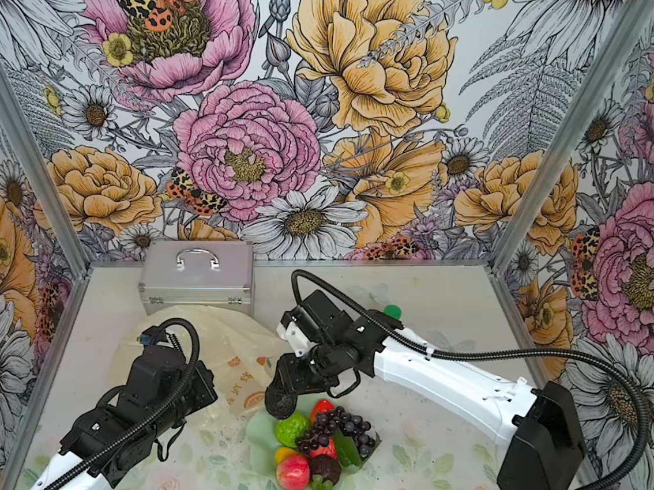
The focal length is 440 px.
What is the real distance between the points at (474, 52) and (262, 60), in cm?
42.4
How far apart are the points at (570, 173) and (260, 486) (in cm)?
96.4
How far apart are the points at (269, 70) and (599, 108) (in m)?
0.687
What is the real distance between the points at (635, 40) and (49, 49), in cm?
111.5
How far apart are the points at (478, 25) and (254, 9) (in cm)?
42.5
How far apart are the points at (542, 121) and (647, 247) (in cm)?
36.4
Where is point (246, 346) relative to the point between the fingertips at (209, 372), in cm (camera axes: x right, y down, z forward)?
5.7, -3.3, 12.9
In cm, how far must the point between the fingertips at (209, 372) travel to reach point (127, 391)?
22.6
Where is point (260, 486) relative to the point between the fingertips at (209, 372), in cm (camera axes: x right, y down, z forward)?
8.6, 23.4, 8.3
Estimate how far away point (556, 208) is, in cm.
104.7
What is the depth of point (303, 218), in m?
1.173
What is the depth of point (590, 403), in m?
0.930
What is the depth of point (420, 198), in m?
1.127
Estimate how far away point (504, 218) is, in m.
1.177
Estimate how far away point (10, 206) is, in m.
0.953
